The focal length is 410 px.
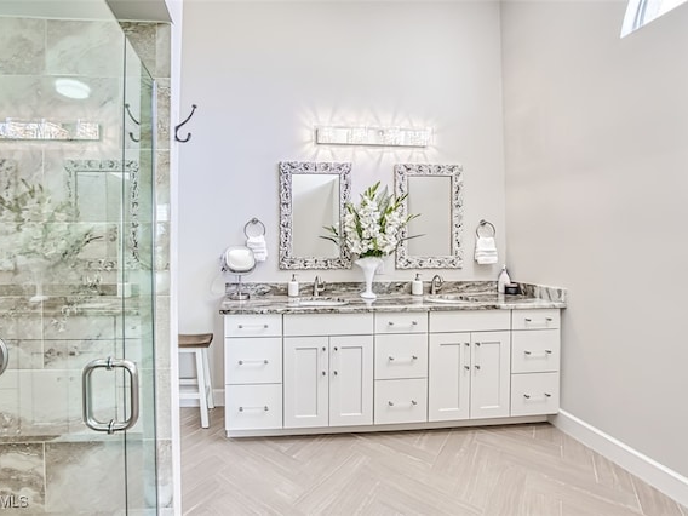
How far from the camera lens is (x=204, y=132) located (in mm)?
3301

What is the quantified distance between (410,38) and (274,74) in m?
1.22

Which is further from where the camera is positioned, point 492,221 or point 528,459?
point 492,221

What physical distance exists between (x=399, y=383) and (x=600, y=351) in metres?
1.27

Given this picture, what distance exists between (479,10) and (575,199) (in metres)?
1.98

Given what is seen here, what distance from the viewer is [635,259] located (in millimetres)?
2338

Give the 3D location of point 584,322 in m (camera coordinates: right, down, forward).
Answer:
(1.57, 0.42, 2.72)

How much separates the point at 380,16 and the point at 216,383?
3.39 meters

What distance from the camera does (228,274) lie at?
10.9 ft

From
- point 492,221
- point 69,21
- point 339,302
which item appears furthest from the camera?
point 492,221

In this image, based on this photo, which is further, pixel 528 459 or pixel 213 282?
pixel 213 282

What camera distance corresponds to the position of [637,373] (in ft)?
7.64

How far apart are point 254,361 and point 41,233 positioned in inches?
58.5

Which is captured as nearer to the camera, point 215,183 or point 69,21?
point 69,21

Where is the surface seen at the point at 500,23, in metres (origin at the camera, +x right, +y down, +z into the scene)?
(1.37, -2.06, 3.62)

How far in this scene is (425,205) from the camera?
356 cm

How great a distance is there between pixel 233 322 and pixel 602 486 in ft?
7.54

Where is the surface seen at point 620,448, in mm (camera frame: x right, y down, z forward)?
(1606, 1109, 2421)

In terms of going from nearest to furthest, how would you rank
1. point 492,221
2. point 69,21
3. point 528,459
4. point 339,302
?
point 69,21 → point 528,459 → point 339,302 → point 492,221

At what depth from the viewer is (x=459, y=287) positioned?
11.7 ft

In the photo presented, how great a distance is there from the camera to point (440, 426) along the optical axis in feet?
9.57

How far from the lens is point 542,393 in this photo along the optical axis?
2.93m

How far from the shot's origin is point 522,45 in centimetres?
335
